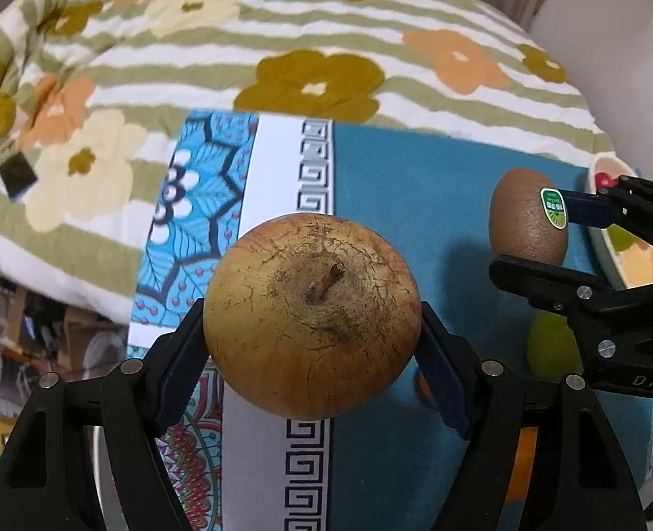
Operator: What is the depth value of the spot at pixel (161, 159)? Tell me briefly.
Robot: 43.1cm.
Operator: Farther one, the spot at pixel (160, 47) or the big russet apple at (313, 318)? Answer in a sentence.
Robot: The spot at pixel (160, 47) is more distant.
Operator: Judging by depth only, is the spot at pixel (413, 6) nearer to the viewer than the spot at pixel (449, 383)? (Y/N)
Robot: N
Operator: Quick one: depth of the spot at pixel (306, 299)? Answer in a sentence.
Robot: I'd say 8.4cm.
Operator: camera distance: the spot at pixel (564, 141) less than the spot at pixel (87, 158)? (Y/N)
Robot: N
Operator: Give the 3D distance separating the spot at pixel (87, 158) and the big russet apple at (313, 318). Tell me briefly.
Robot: Best guess: 57.0cm.
